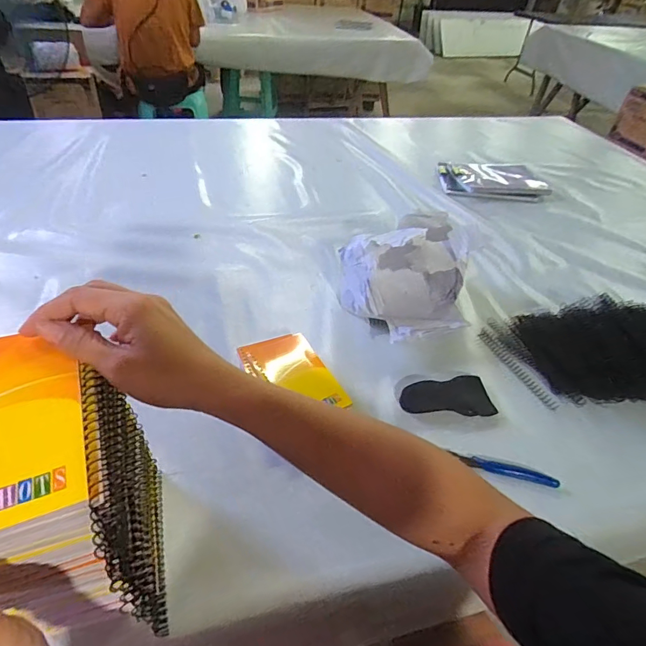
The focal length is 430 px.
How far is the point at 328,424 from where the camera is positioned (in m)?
0.283

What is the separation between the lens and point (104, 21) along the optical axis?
1.685 m

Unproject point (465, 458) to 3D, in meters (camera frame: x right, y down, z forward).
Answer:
(0.166, 0.158, 0.512)

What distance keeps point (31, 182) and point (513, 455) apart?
40.53 inches

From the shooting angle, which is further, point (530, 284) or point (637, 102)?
point (637, 102)

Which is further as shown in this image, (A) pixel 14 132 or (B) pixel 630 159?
(B) pixel 630 159

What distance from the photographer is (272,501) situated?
0.458 metres

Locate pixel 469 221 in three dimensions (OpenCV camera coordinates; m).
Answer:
(0.299, -0.208, 0.877)

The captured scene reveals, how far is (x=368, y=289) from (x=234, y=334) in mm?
218

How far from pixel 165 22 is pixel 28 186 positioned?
1.260m

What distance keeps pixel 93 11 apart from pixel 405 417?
2041 mm

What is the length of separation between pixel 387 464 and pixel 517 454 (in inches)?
12.74

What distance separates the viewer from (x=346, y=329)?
2.123ft

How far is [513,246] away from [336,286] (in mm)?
364

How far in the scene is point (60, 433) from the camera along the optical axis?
0.229m

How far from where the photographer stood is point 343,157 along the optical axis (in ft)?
3.577

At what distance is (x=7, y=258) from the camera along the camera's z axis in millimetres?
694

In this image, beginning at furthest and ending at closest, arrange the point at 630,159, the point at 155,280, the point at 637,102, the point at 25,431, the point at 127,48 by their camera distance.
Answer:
the point at 637,102, the point at 127,48, the point at 630,159, the point at 155,280, the point at 25,431

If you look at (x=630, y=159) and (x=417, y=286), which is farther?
(x=630, y=159)

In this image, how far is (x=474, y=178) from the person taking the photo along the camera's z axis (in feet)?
3.165

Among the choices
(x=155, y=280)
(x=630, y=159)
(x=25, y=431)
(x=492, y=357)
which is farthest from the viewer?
(x=630, y=159)

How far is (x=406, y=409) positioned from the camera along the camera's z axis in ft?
1.801

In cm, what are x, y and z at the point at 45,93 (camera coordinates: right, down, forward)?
(-114.7, -94.8, 169.3)
